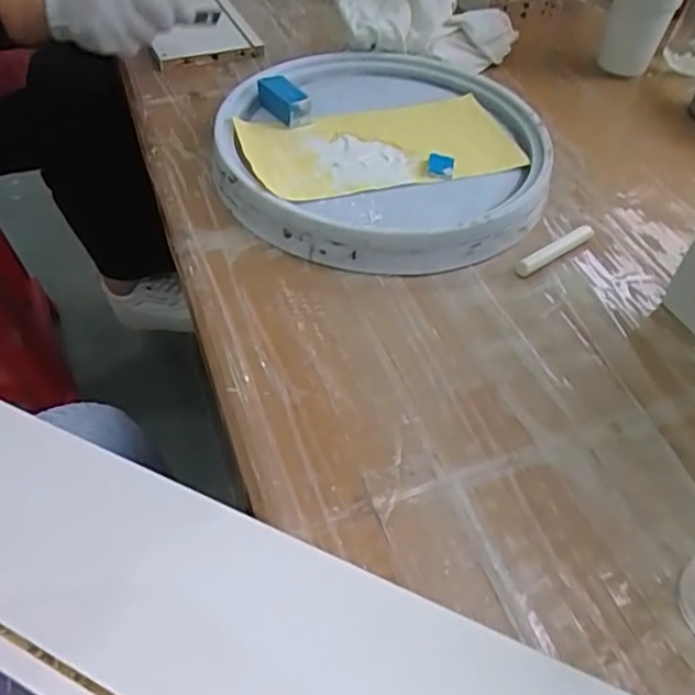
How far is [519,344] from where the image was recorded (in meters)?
0.46

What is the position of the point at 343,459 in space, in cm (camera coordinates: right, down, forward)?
(-0.2, 6.8, 39.0)

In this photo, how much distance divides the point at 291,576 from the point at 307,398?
0.405 feet

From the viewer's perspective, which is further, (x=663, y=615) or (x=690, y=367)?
(x=690, y=367)

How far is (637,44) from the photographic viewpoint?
2.424 feet

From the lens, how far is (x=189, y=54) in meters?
0.73

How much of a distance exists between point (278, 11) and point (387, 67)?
0.28 m

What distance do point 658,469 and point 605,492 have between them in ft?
0.14

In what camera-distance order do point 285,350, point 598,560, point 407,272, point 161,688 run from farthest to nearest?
point 407,272
point 285,350
point 598,560
point 161,688

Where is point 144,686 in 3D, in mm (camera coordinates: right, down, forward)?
(-100, 168, 314)

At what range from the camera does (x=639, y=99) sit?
78.2cm

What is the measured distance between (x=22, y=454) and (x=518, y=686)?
0.31 meters

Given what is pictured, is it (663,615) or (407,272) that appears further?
(407,272)

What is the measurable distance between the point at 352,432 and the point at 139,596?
0.502 ft

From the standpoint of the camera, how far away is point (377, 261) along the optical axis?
49.9 centimetres

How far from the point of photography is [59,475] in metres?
0.38

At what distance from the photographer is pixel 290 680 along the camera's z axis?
305 mm

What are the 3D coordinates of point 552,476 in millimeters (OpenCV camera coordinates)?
(125, 79, 390)

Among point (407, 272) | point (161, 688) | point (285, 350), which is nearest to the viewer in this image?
point (161, 688)

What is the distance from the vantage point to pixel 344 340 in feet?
1.48

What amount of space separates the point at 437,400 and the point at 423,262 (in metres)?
0.13

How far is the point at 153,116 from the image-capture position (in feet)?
2.26
